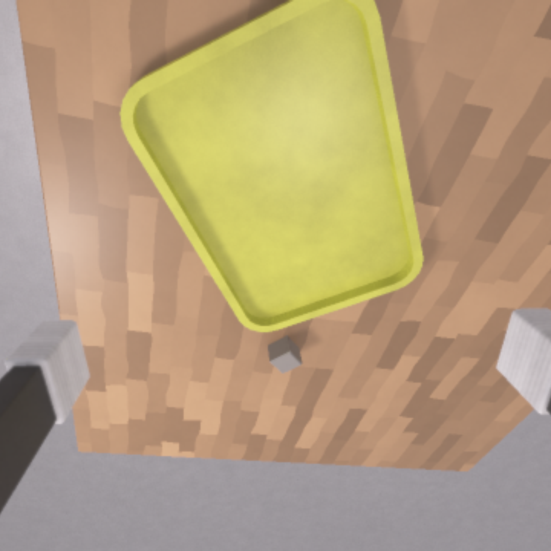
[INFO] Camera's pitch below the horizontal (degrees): 52
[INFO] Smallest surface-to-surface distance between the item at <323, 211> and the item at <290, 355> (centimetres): 2.5
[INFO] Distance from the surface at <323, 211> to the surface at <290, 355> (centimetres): 15.3
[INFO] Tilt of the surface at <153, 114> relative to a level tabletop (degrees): 0
